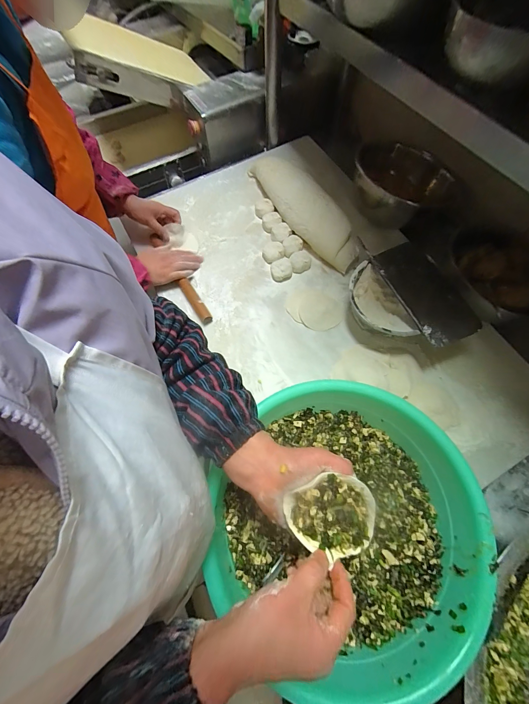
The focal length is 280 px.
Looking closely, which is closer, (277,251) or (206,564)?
(206,564)

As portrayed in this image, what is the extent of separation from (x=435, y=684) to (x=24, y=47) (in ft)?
3.142

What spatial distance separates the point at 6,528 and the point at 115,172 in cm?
70.6

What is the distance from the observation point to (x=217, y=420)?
0.956 feet

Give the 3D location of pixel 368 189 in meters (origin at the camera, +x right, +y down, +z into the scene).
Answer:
(0.248, -0.390, 0.675)

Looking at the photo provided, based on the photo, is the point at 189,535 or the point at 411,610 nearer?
the point at 189,535

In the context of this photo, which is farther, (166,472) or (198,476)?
(198,476)

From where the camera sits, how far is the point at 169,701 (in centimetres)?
19.6

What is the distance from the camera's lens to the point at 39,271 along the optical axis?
151 mm

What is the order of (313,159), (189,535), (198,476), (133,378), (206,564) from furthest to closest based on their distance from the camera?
(313,159)
(206,564)
(198,476)
(189,535)
(133,378)

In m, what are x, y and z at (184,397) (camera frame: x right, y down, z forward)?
(-0.087, 0.050, 0.306)

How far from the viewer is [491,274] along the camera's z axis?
0.597 meters

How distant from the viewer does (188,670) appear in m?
0.208

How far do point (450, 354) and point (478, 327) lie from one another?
0.086 m

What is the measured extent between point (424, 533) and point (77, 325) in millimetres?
495

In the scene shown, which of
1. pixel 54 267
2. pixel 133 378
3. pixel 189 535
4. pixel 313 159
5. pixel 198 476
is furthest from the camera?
pixel 313 159

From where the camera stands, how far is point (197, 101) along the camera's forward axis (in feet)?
2.489

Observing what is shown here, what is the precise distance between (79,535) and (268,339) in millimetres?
526

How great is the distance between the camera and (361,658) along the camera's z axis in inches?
13.79

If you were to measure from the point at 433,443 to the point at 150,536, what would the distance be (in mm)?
388

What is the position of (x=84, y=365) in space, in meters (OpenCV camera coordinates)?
(-0.113, 0.008, 0.177)

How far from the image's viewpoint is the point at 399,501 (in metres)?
0.422

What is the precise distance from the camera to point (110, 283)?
0.196 meters
